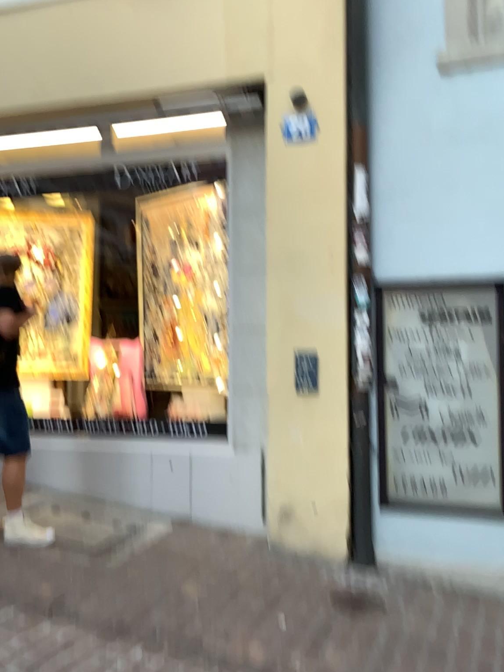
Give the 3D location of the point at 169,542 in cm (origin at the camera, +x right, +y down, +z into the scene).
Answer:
(-53, 131, 452)

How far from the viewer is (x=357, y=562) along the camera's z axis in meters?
4.21

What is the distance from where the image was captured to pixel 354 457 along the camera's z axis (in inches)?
166

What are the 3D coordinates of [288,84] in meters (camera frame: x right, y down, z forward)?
(0.23, -1.59, 4.37)

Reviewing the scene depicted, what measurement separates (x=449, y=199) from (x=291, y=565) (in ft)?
7.75

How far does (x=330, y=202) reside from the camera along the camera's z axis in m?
4.27

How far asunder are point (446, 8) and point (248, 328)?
230 cm

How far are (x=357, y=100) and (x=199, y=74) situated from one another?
3.57 feet

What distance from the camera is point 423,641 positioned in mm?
3588

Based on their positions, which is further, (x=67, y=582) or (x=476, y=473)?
(x=476, y=473)

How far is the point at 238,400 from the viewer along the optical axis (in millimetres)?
4684

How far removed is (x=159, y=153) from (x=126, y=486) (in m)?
2.32

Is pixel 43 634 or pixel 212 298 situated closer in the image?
pixel 43 634

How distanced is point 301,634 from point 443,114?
299 centimetres

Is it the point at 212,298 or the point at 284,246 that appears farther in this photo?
the point at 212,298

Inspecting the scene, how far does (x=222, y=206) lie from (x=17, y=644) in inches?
114

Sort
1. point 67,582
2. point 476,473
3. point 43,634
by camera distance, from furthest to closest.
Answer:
point 476,473 → point 67,582 → point 43,634

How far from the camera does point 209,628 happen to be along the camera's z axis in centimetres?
345

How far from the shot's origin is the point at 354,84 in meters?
4.24

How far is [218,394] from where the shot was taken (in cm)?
482

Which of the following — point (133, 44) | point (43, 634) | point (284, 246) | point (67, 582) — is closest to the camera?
point (43, 634)

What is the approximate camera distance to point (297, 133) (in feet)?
14.2

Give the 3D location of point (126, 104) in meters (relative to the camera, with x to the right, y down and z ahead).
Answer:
(-0.85, -1.57, 4.68)
